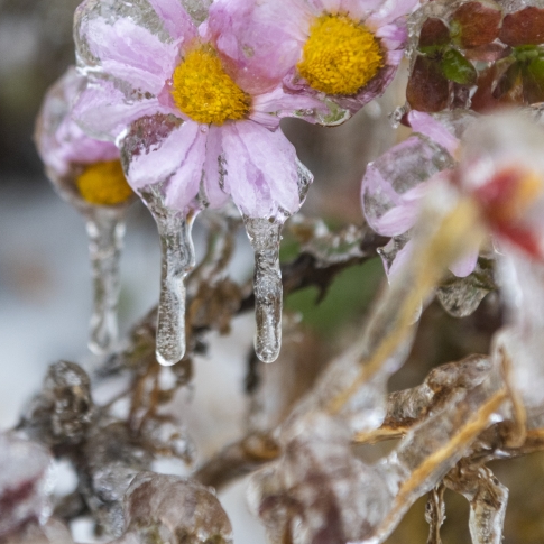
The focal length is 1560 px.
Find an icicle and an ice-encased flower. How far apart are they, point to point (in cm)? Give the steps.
Icicle: at (173, 286), depth ≈ 23.1 cm
Ice-encased flower: at (192, 112), depth ≈ 22.0 cm
Gap across the image ≈ 2.6 cm
Depth gap = 23.1 − 22.0 = 1.1 cm
Total distance = √(gap across the image² + depth gap²) = √(2.6² + 1.1²) = 2.8 cm
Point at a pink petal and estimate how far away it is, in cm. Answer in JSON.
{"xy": [258, 30], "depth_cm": 21.2}
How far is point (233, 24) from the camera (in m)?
0.214
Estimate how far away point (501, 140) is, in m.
0.179
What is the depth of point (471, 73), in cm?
22.4
